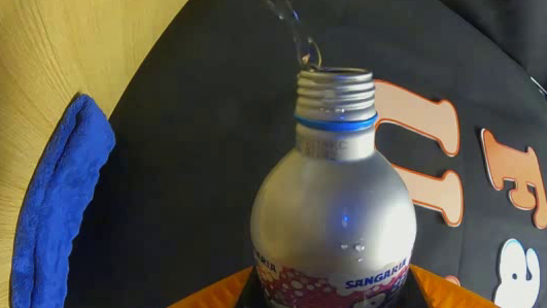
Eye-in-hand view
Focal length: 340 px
The distance between the lens and the spot at pixel <289, 298> is 11 cm.
Between the blue cloth @ <56, 215> and the spot at pixel <308, 84>, the one more in the foreground is the spot at pixel <308, 84>.
Between the spot at pixel <151, 297> and the spot at pixel <194, 113>, the one lying at greater depth is the spot at pixel <194, 113>.
The camera sees the spot at pixel <146, 217> at a depth of 47 cm.
